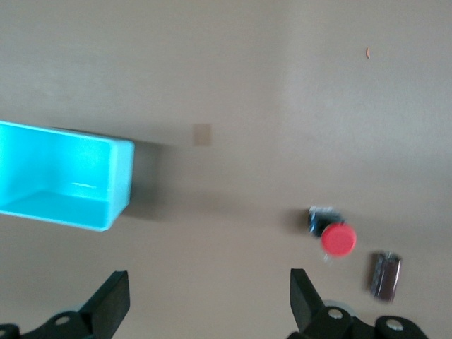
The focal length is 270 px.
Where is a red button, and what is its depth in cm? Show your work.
Position in the image: (340, 236)
Endpoints: (321, 240), (356, 240)
Apparent size = 356 - 321 = 35 px
Real size ~ 3.9 cm
Depth = focal length * real size / apparent size = 270 * 3.9 / 35 = 30.1 cm
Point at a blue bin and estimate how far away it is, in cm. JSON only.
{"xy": [63, 176], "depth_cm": 38.6}
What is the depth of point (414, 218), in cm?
37.5
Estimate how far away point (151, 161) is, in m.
0.376
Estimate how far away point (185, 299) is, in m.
0.415
